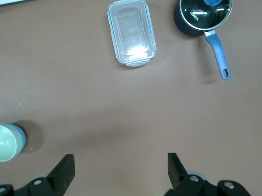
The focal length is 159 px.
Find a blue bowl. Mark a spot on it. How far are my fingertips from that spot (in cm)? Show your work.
Where the fingertips would meet: at (121, 156), depth ≈ 16.4 cm
Blue bowl: at (21, 140), depth ≈ 59.9 cm
Forward = object depth - fingertip depth = 59.9 - 16.4 = 43.5 cm
Right of the fingertips ≈ -41.0 cm
Down from the fingertips ≈ 10.0 cm
Total distance = √(forward² + right² + down²) = √(43.5² + (-41.0)² + 10.0²) = 60.6 cm
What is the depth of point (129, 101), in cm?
63.0
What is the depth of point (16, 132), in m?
0.588
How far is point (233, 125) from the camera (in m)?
0.640
